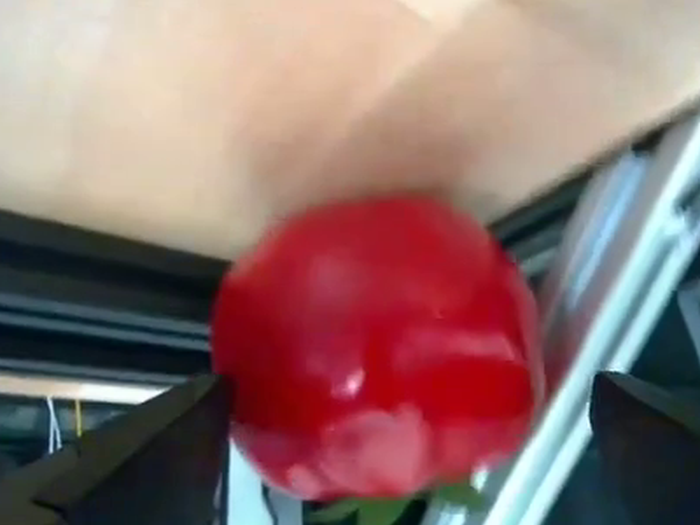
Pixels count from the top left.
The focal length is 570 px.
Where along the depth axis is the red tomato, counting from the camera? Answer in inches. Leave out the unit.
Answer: 4.0
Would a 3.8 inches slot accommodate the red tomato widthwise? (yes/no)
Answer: yes
